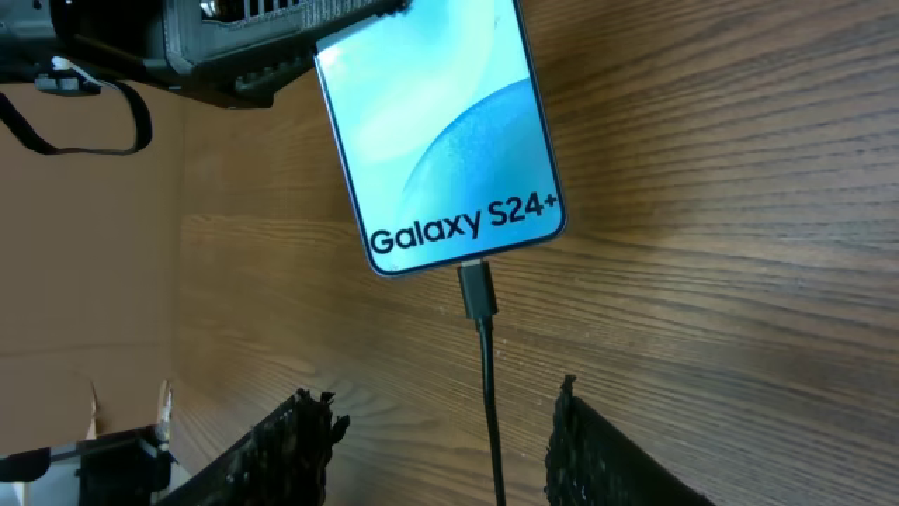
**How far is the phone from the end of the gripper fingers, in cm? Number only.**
11.1

